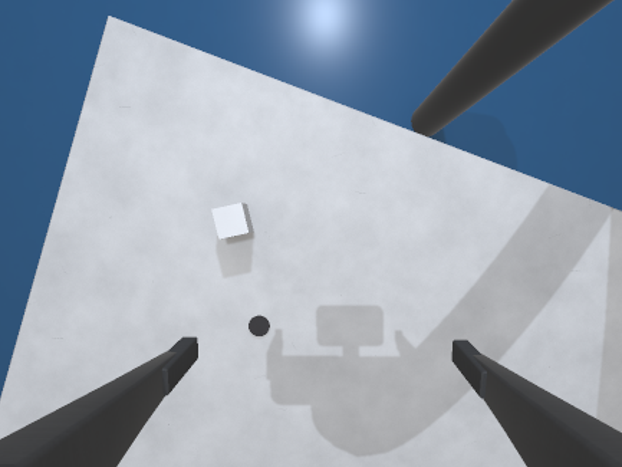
how far in front of the tool tip is the coin near (259, 325), along the approach
Give it in millimeters. Tell me briefly.
About 239 millimetres along the axis.
Say the move that gets the fingers lined up with the cube near (231, 220). Give it in millimeters. Tell me briefly.
It needs 94 millimetres left and 43 millimetres up.
Side of the coin near (259, 325) with respect to the end effector: left or right? Tell me briefly.
Left, judging by the image.
Distance the end effector must still advance to draw even with the cube near (231, 220) in millimeters? Tell me briefly.
Something like 217 millimetres.
Which is closer to the manipulator's fingertips, the surface at (331, 269) or the surface at (402, 400)? Tell me briefly.
The surface at (331, 269).
Moving forward 100 millimetres along where it's aimed, does the hand stay short of the surface at (249, 299)?
Yes
Which way to the surface at (249, 299) from the tool tip, left or right? Tell me briefly.
Left for the surface at (249, 299).
